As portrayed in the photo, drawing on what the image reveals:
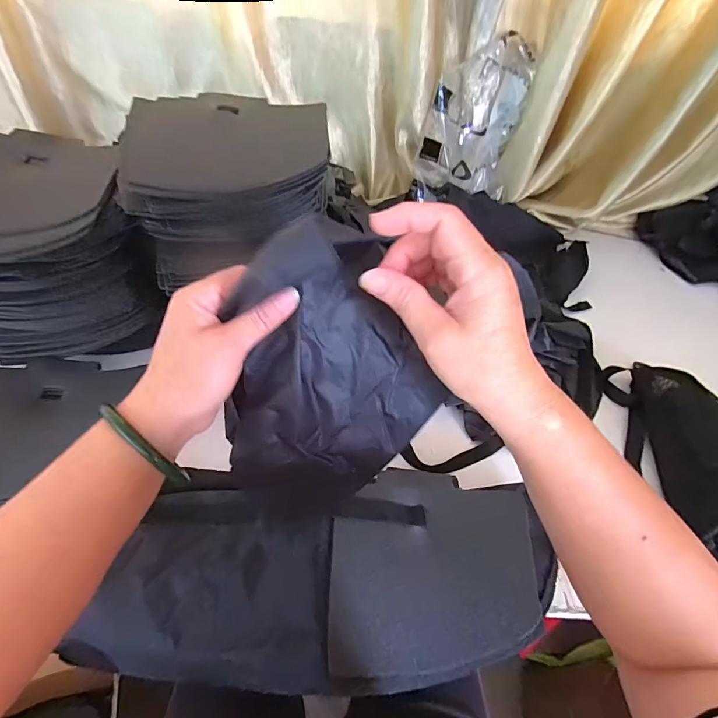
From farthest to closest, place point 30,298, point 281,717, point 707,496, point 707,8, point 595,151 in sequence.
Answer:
point 595,151 → point 707,8 → point 707,496 → point 30,298 → point 281,717

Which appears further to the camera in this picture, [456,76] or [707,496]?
[456,76]

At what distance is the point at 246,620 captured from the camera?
427 mm

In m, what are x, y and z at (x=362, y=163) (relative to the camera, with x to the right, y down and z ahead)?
(0.009, -0.449, 0.932)

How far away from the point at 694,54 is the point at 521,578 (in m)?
0.892

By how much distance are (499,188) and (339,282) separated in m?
0.760

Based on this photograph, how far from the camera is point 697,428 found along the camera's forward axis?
0.612 m

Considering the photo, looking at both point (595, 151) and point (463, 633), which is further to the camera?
point (595, 151)

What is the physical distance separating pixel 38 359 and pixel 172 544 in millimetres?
343

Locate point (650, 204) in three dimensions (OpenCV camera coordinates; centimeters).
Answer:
(67.0, -35.6, 93.4)

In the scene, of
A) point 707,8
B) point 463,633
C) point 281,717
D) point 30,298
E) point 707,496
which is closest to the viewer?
point 463,633

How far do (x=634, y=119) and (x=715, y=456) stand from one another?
0.651m

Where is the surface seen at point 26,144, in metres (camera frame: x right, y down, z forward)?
(-0.453, -0.292, 0.553)

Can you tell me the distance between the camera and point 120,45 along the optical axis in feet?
2.573

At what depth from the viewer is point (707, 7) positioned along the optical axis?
2.199 ft

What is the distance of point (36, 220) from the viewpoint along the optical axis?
53.2 cm

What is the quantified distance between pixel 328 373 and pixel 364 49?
760 mm

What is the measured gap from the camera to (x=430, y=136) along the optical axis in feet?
2.659

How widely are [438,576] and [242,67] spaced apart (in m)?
0.930

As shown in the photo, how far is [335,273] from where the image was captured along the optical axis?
28.0 cm

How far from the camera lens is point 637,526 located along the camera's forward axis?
0.773 feet

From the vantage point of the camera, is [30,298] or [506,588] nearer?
[506,588]

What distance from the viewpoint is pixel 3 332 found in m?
0.554
